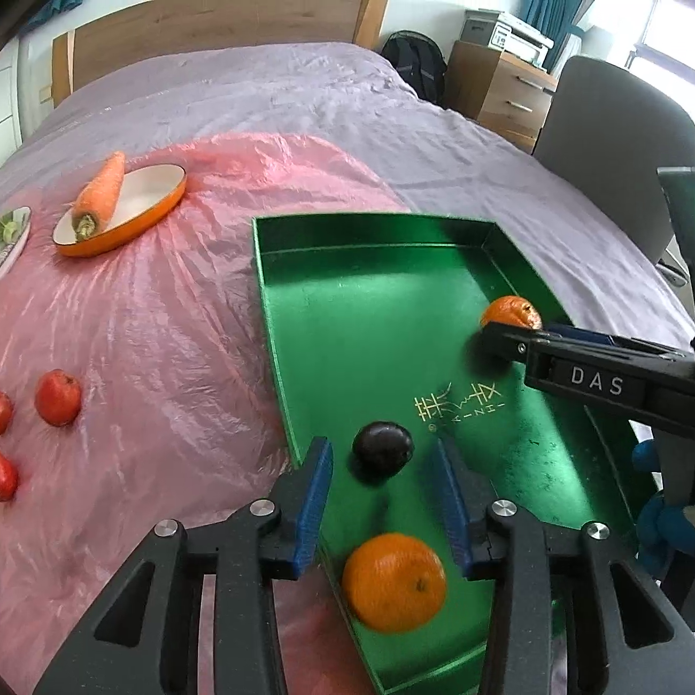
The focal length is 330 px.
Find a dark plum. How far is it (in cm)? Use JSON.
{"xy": [383, 448], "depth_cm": 14.2}
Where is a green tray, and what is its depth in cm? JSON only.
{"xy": [368, 230], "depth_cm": 24.3}
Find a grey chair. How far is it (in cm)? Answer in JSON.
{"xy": [614, 134], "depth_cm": 41.2}
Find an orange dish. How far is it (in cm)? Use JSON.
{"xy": [157, 195], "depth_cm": 24.8}
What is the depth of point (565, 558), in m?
0.063
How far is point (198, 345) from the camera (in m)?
0.170
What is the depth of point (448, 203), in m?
0.340
